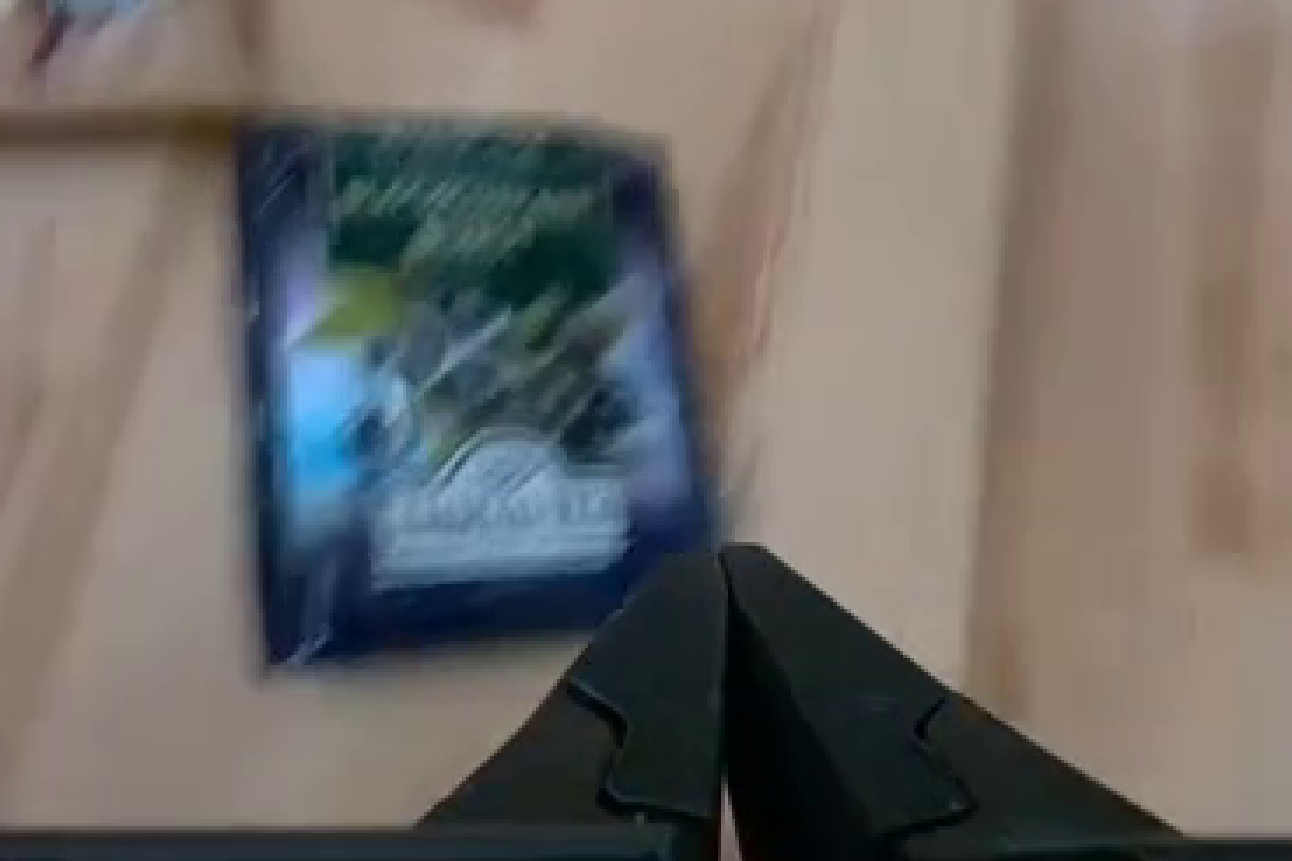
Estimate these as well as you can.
Could you tell me the width of the dark navy tea sachet (centimeters)?
6.0

How far does the camera sit from the dark navy tea sachet (centimeters)?
15.1

